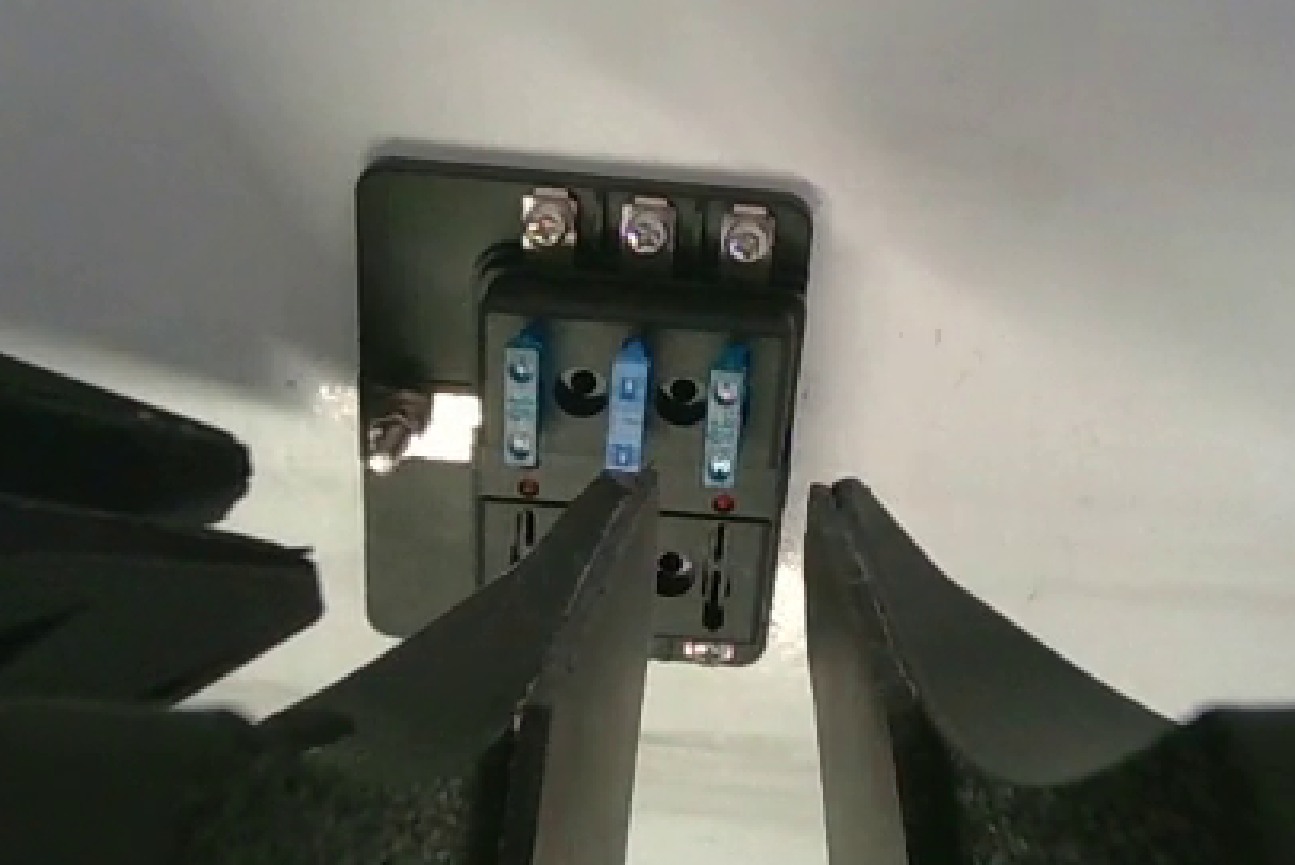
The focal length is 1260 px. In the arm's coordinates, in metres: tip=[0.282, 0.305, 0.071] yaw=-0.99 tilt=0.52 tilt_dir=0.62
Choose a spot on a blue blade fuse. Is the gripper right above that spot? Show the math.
Blue blade fuse: at (633, 365)
Going straight down, the gripper lands at: (724, 366)
Offset right in the picture ≈ -0.014 m
Offset up in the picture ≈ 0.001 m
Picture right, in the arm's axes = (cos(yaw), sin(yaw)) = (cos(-0.99), sin(-0.99)) = (0.549, -0.836)
Picture up, in the arm's axes = (-sin(yaw), cos(yaw)) = (0.836, 0.549)
Move = offset right × picture right + offset up × picture up = -0.014 × (0.549, -0.836) + 0.001 × (0.836, 0.549) = (-0.007, 0.012) m
Goal = tip + move = (0.282, 0.305) + (-0.007, 0.012) = (0.275, 0.317) m
Length of the move = √((-0.007)² + 0.012²) = 0.014 m
Lined up (within 0.02 m)? 0.014 < 0.02, so yes
